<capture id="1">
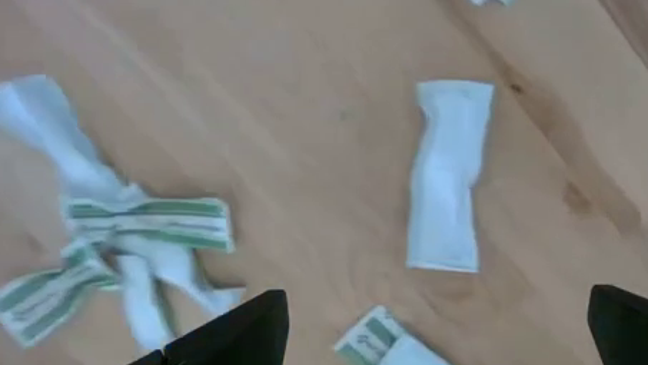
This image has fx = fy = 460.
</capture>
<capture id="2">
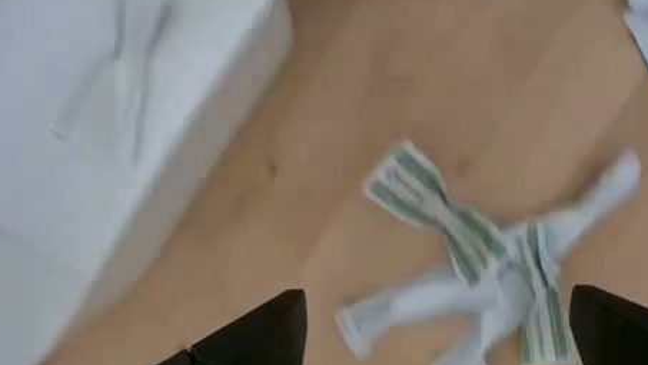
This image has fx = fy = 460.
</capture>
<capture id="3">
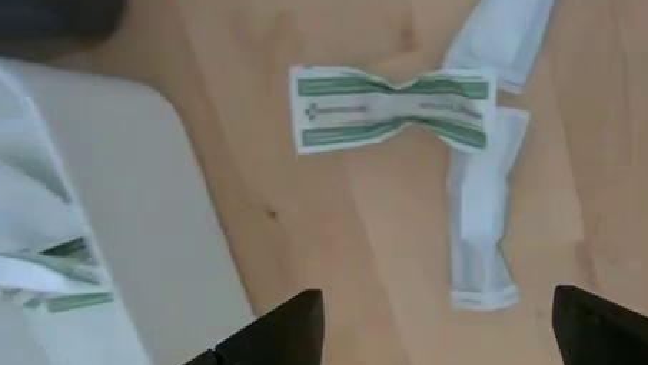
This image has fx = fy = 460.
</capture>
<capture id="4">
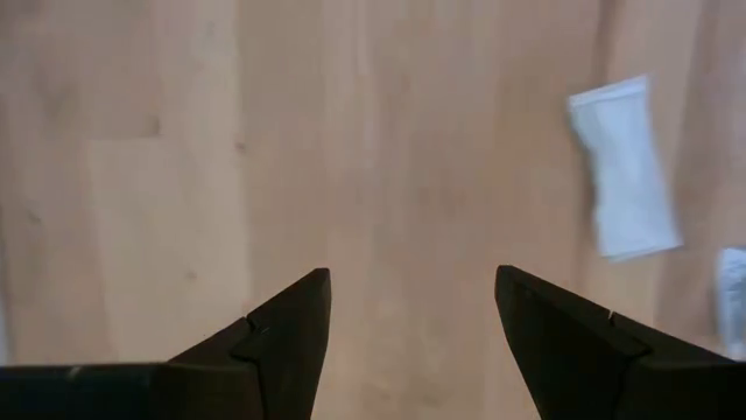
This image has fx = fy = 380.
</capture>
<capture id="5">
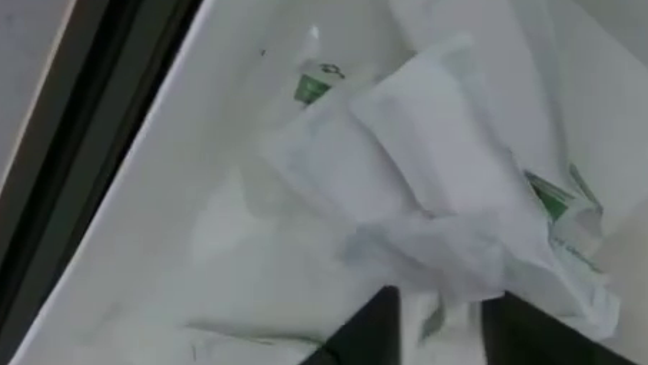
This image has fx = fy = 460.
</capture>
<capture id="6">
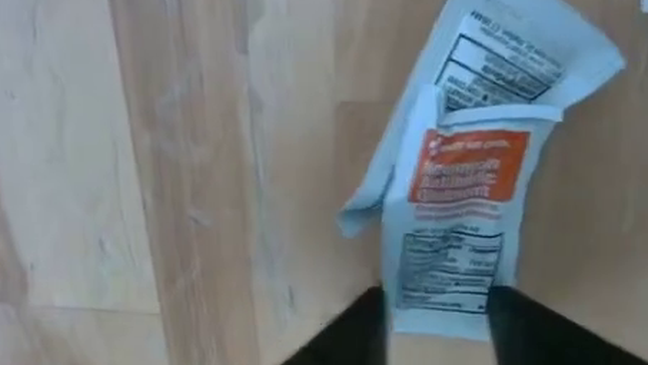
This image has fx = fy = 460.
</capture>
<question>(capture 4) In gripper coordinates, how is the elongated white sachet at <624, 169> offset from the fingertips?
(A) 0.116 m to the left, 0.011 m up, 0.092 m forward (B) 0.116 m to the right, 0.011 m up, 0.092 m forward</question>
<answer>B</answer>
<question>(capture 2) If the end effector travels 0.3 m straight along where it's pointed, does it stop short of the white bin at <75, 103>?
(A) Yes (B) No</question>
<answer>B</answer>
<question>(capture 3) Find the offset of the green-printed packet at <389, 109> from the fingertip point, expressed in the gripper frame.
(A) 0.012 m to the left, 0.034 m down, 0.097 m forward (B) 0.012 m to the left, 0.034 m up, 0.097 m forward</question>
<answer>B</answer>
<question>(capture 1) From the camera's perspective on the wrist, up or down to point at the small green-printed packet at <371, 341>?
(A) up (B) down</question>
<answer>B</answer>
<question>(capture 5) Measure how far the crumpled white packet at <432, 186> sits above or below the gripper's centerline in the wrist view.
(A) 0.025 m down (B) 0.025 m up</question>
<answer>B</answer>
